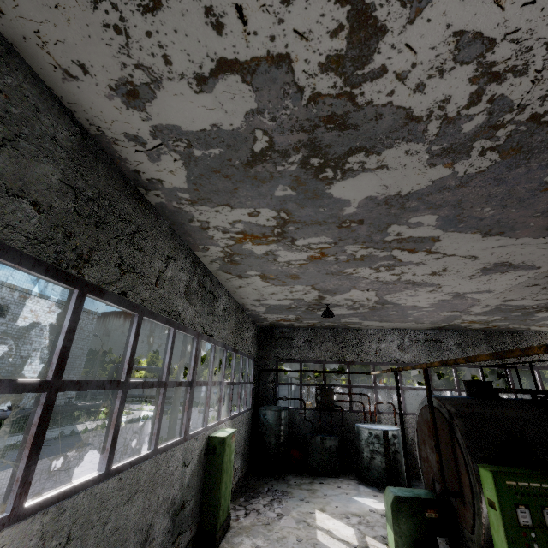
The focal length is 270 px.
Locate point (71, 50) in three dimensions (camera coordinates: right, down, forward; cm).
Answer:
(-197, -218, 267)

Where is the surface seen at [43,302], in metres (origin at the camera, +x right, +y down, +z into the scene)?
(-23.27, 2.89, 27.62)

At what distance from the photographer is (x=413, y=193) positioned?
4469 millimetres

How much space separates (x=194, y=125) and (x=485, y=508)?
8917 millimetres

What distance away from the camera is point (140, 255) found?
4.66 metres

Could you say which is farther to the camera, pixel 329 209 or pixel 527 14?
pixel 329 209

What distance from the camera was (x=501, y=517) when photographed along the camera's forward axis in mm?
5184

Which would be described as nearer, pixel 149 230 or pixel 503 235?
pixel 149 230

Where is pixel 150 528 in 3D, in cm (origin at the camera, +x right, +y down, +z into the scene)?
(-219, 451, 485)

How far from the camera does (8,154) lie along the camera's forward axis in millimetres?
2598

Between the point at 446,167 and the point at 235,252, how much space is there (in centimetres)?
455

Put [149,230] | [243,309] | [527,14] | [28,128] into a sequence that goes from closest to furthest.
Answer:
1. [527,14]
2. [28,128]
3. [149,230]
4. [243,309]

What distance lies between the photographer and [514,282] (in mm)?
8023

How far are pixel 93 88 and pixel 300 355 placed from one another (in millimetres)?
14450

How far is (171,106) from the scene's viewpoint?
10.5 feet

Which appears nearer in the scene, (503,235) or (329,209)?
(329,209)

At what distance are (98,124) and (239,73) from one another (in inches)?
77.3

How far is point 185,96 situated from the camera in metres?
3.06

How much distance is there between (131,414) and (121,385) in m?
33.0

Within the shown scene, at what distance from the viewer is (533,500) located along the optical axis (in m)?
5.21

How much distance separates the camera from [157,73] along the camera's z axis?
9.32ft

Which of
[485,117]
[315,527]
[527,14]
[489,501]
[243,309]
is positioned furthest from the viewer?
[243,309]

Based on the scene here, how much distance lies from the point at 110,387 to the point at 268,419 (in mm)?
10806
